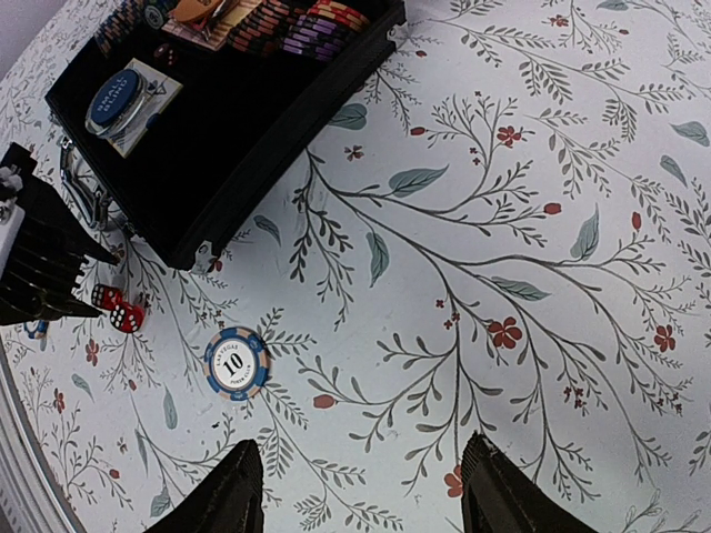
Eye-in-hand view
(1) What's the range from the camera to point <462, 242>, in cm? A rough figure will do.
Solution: About 18 cm.
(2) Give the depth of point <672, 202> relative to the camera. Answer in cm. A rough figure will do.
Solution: About 16 cm.
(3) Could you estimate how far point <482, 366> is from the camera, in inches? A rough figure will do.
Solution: About 7 in.
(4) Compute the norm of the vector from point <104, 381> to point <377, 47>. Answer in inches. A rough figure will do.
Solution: About 11 in.
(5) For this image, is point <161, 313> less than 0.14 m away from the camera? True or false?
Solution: False.
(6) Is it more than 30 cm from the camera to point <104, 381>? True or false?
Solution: False.
